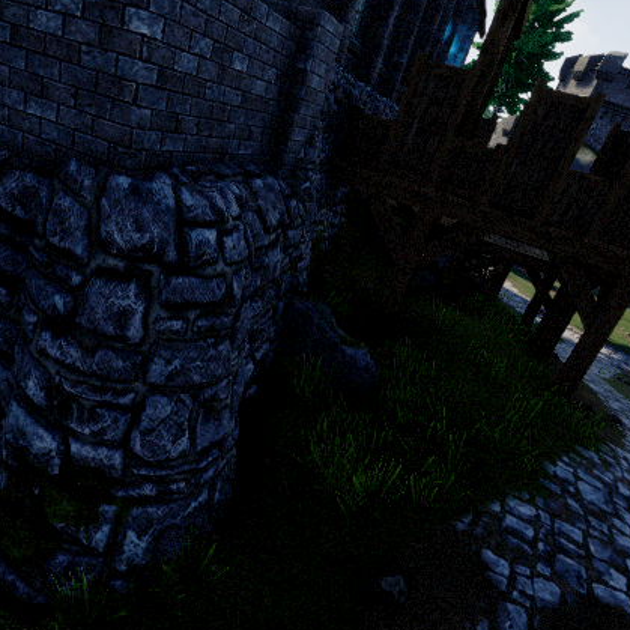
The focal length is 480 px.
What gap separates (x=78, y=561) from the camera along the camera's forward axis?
4.43 meters

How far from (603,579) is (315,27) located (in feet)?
26.0

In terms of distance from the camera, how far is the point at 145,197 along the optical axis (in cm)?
435

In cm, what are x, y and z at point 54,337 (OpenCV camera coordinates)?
(-251, 22, 435)

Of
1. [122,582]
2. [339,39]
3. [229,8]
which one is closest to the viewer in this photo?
[122,582]

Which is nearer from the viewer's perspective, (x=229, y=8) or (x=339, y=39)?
(x=229, y=8)

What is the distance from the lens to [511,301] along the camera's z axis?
31.6 m

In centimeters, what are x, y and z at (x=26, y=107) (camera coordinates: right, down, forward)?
(-294, -208, 467)

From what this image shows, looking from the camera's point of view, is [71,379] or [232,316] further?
[232,316]

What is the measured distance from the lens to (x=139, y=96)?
4.33m

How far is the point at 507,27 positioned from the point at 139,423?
9023 millimetres

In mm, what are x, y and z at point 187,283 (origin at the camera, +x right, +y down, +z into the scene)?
(-1235, -286, 4460)

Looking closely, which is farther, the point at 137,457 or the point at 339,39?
the point at 339,39

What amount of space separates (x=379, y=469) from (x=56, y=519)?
12.7ft

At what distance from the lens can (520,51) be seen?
2793cm

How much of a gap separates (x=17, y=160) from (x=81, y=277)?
175cm

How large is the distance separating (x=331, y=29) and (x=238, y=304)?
4593 millimetres

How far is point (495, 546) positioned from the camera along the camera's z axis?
5.93 meters

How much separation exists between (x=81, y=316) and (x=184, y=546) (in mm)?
2701

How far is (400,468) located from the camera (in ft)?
22.0

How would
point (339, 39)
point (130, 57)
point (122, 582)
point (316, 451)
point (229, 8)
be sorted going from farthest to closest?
1. point (339, 39)
2. point (316, 451)
3. point (229, 8)
4. point (122, 582)
5. point (130, 57)

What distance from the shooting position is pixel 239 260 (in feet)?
16.5

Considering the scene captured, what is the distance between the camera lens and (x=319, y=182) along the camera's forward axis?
9.86 meters
